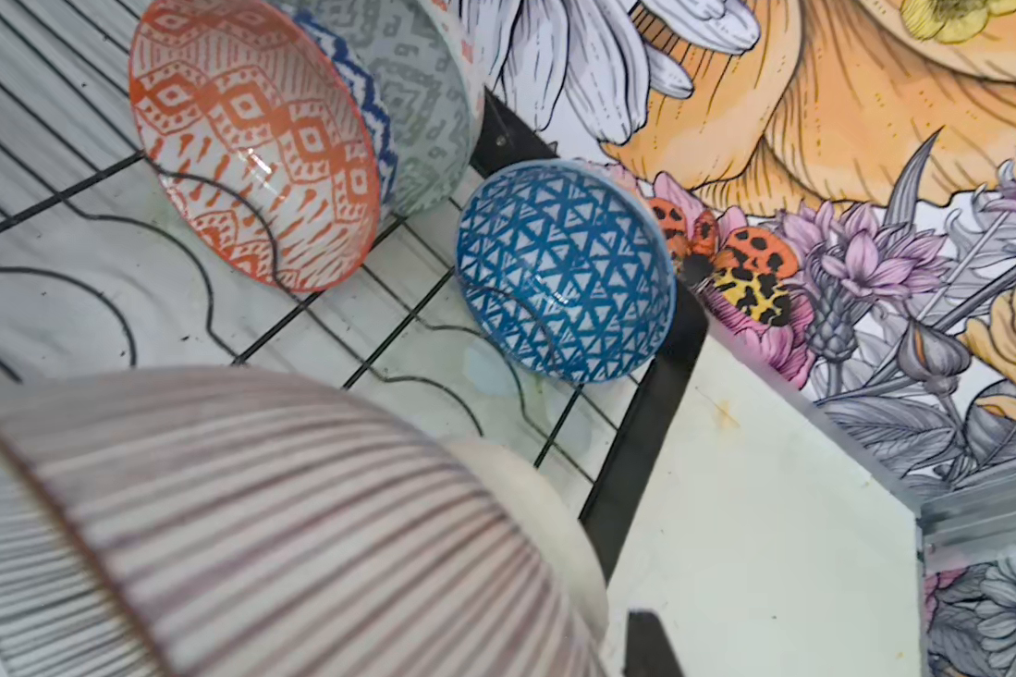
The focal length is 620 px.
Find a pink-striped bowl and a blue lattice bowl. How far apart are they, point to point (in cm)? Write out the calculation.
Pink-striped bowl: at (281, 620), depth ≈ 4.9 cm
Blue lattice bowl: at (565, 265), depth ≈ 35.9 cm
Gap across the image ≈ 4.1 cm
Depth gap = 35.9 − 4.9 = 31.0 cm
Total distance = √(gap across the image² + depth gap²) = √(4.1² + 31.0²) = 31.3 cm
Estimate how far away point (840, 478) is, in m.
0.473
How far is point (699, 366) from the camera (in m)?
0.438
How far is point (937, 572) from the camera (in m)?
0.540
